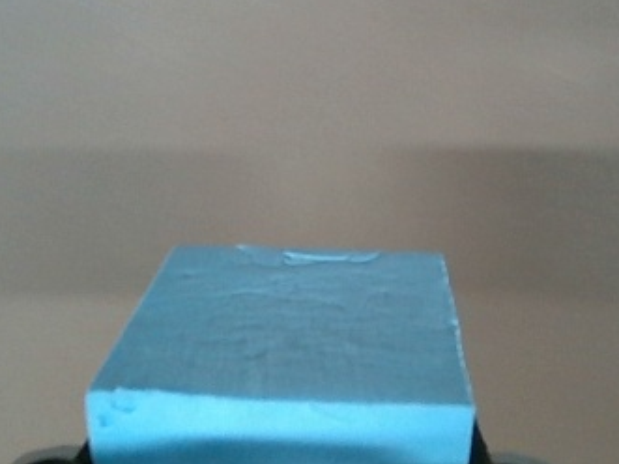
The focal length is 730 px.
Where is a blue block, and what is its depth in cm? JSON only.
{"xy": [281, 401], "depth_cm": 11.7}
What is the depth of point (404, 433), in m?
0.12
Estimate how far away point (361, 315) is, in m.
0.14
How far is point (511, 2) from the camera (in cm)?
26.6
